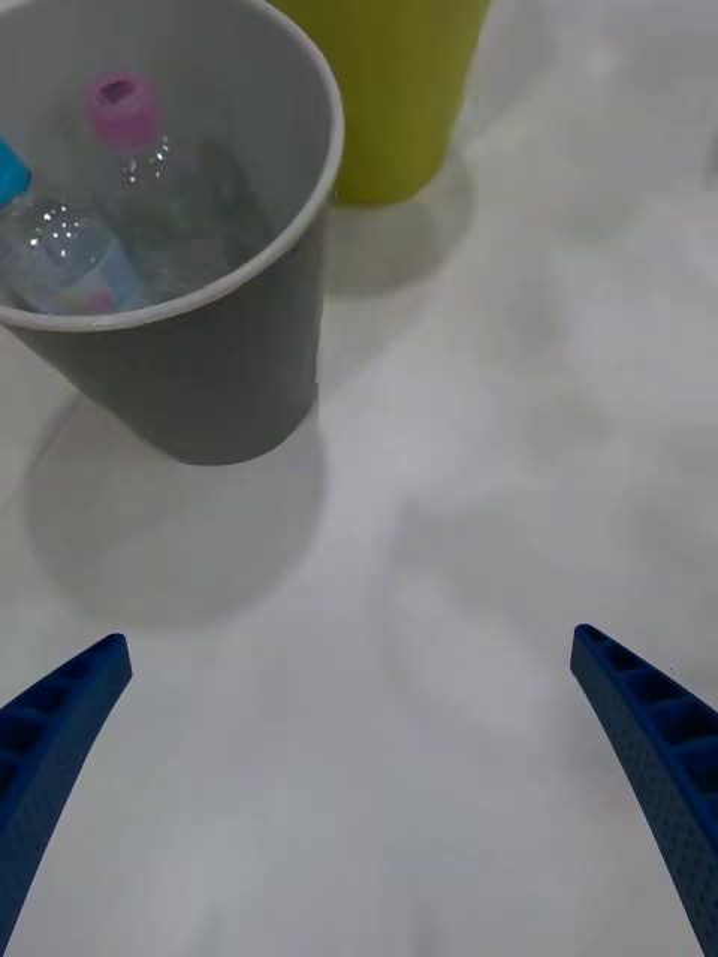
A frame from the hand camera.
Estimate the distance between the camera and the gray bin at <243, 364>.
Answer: Approximately 29.2 cm.
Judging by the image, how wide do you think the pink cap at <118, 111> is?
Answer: Approximately 3.3 cm.
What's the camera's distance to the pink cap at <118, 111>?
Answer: Approximately 28.4 cm.
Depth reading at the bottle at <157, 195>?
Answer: Approximately 32.1 cm.
